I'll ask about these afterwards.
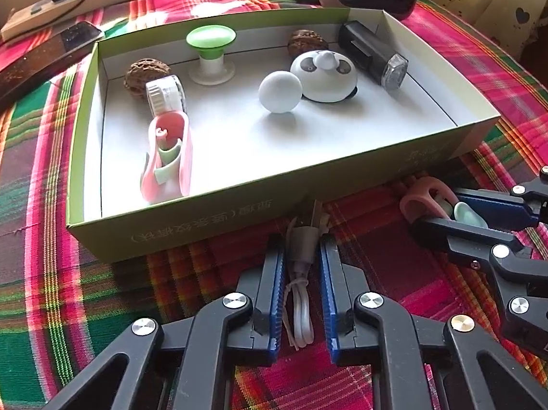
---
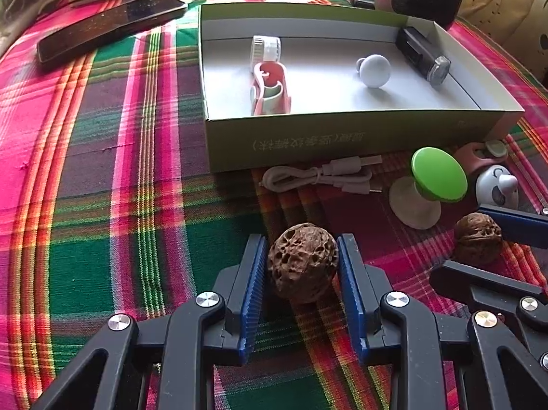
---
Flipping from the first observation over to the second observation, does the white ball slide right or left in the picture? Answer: right
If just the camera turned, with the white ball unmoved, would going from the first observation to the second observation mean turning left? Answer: yes
